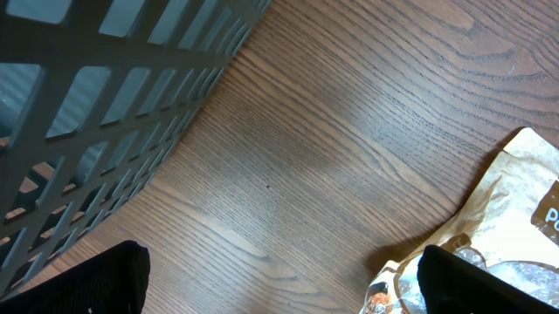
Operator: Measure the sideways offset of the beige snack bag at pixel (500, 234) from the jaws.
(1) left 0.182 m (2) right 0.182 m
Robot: 2
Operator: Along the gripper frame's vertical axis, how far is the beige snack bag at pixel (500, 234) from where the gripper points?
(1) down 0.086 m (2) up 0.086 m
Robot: 1
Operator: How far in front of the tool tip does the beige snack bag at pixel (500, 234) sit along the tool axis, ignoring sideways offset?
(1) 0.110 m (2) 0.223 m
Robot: 1
